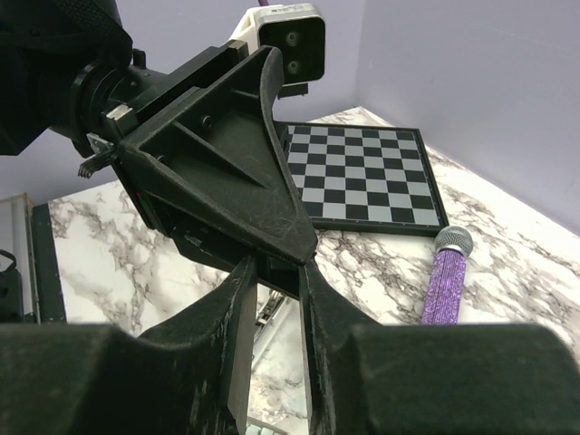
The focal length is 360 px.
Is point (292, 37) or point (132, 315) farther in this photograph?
point (132, 315)

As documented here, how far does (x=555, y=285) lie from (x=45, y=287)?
701 mm

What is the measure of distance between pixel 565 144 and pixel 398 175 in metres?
0.249

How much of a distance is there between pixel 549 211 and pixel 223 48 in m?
0.619

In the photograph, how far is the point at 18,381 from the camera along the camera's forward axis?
3.1cm

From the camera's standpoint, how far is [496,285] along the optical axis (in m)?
0.483

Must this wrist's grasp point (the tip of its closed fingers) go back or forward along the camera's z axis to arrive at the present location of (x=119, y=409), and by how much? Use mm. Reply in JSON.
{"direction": "back", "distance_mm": 107}

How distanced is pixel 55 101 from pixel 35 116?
0.027 meters

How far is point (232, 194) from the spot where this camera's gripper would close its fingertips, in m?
0.035

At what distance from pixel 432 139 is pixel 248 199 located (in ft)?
2.292

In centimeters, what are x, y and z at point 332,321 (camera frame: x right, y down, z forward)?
(0.9, 2.4, 8.3)

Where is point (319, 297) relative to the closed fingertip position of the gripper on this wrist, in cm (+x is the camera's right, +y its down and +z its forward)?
(1.4, 0.2, -5.0)

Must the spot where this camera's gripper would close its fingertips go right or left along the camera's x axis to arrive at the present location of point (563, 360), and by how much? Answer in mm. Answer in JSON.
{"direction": "right", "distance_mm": 31}

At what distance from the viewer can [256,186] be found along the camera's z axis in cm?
14.4

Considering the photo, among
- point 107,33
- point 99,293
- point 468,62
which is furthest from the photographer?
point 468,62

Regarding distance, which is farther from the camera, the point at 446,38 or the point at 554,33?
the point at 446,38

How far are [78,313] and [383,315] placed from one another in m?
0.391

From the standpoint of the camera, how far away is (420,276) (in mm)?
495

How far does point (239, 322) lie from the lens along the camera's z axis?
10.5cm

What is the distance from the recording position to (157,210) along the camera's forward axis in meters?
0.164

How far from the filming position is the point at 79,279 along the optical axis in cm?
49.3

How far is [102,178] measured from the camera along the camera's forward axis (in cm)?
67.1

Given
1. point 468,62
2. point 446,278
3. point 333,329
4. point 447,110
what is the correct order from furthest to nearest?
point 447,110
point 468,62
point 446,278
point 333,329

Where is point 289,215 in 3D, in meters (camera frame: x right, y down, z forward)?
(-0.001, -0.002, 0.136)

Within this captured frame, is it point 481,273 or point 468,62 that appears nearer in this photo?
point 481,273

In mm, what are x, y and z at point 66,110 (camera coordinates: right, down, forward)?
(-127, -61, 197)

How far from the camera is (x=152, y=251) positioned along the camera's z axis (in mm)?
531
